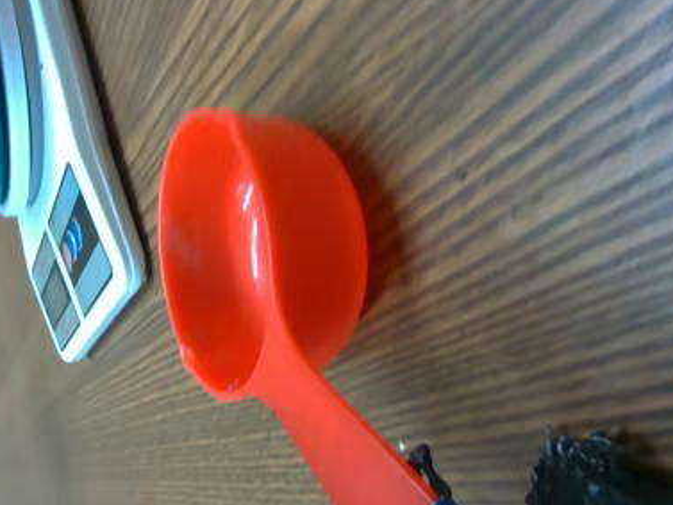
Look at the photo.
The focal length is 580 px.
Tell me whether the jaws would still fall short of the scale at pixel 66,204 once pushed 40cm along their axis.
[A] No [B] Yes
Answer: A
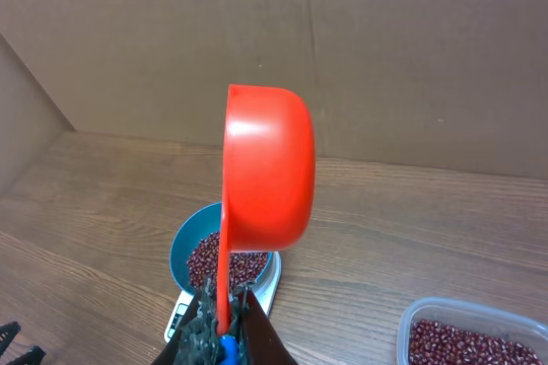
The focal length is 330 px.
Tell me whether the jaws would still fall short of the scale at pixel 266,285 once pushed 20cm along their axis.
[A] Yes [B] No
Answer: A
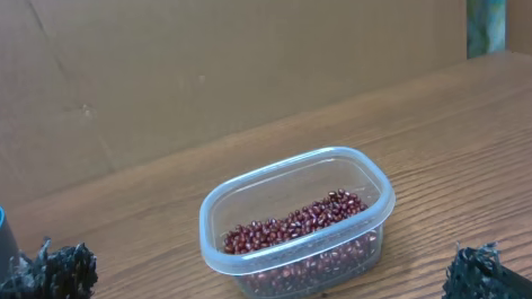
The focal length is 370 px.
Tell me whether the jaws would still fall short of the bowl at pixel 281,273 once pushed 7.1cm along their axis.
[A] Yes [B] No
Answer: A
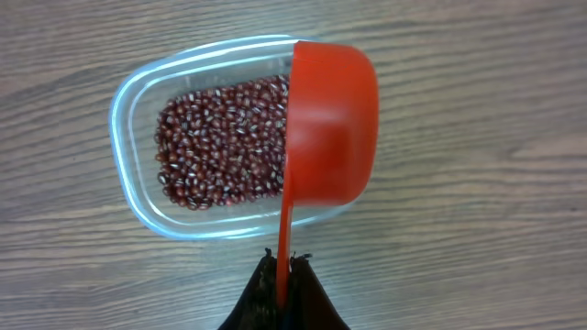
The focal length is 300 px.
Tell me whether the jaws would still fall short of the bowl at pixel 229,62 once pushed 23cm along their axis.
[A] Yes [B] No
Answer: B
